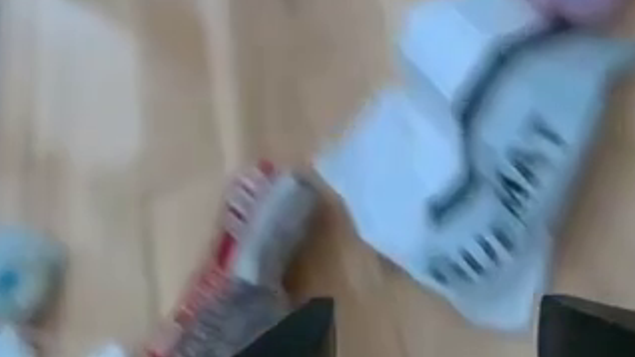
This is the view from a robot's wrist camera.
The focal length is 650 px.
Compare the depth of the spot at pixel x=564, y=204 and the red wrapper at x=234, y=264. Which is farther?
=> the red wrapper at x=234, y=264
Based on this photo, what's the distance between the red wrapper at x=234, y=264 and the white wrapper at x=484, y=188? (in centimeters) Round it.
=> 10 centimetres
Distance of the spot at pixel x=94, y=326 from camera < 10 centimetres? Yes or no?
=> no
